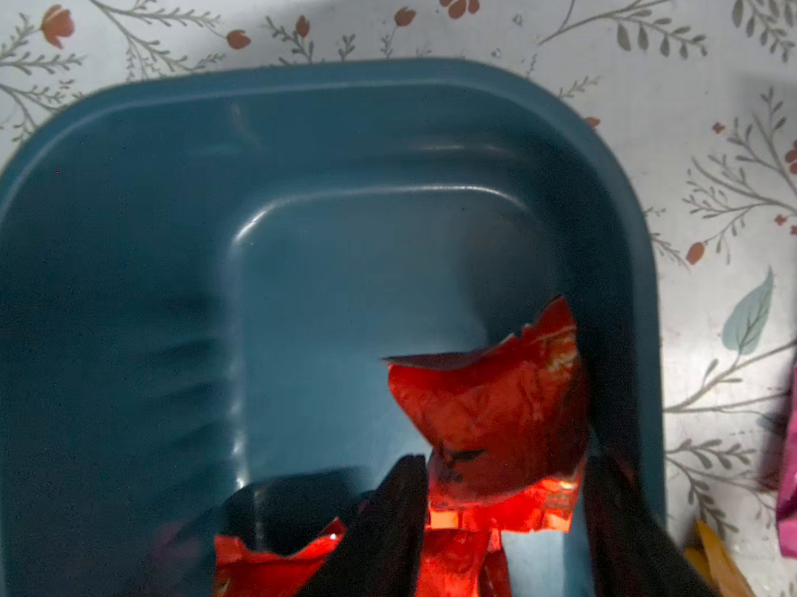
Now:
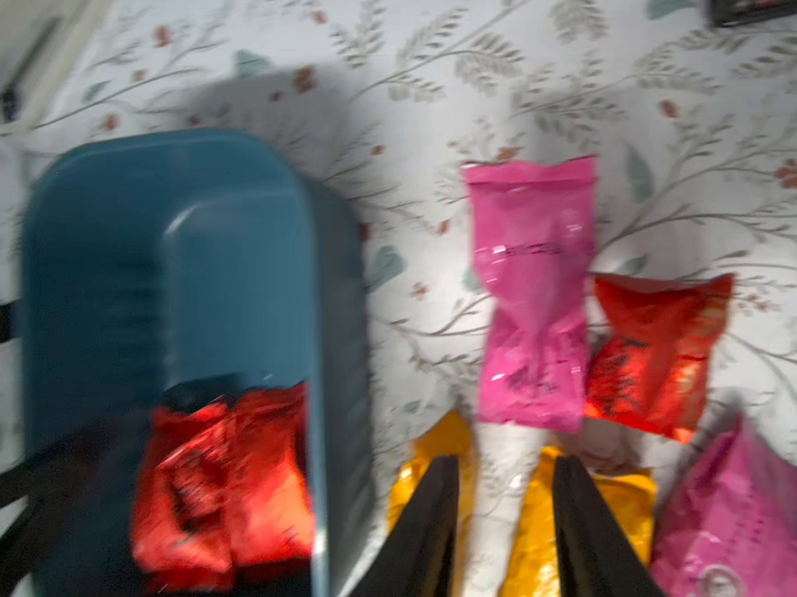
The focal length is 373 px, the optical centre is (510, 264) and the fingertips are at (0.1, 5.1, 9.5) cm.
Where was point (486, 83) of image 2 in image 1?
[781, 40]
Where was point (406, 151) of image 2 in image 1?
[642, 130]
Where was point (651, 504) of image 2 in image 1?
out of view
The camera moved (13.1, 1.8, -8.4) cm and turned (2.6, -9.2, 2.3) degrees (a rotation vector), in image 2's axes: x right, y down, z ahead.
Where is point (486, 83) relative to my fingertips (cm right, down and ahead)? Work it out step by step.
Same point in image 1: (781, 40)
Lens distortion: small
With the camera's turn undone = (781, 40) rotated by (-2.6, 9.2, -2.3) degrees = (865, 20)
Parallax in x = 865 − 486 = 379 px
Pixels from centre = 865 − 510 = 355 px
Depth = (focal length × move right − pixels from centre × move ahead) / parallax = (373 × 13.1 − 355 × (-8.4)) / 379 = (4886.3 − (-2982)) / 379 = 7868.3 / 379 = 20.8 cm
Right of the camera ≈ -1.3 cm
Down from the camera ≈ -9.4 cm
From the fingertips = (right, down, depth) − fingertips = (-1.3, -9.4, 20.8) − (0.1, 5.1, 9.5) = (-1.4, -14.5, 11.3) cm
Between the fingers? no
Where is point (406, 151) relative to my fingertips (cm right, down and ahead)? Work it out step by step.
Same point in image 1: (642, 130)
Lens distortion: small
With the camera's turn undone = (642, 130) rotated by (-2.6, 9.2, -2.3) degrees = (706, 133)
Parallax in x = 706 − 406 = 300 px
Pixels from centre = 706 − 510 = 196 px
Depth = (focal length × move right − pixels from centre × move ahead) / parallax = (373 × 13.1 − 196 × (-8.4)) / 300 = (4886.3 − (-1646.4)) / 300 = 6532.7 / 300 = 21.8 cm
Right of the camera ≈ -6.0 cm
Down from the camera ≈ -6.2 cm
From the fingertips = (right, down, depth) − fingertips = (-6.0, -6.2, 21.8) − (0.1, 5.1, 9.5) = (-6.1, -11.3, 12.3) cm
Between the fingers? no
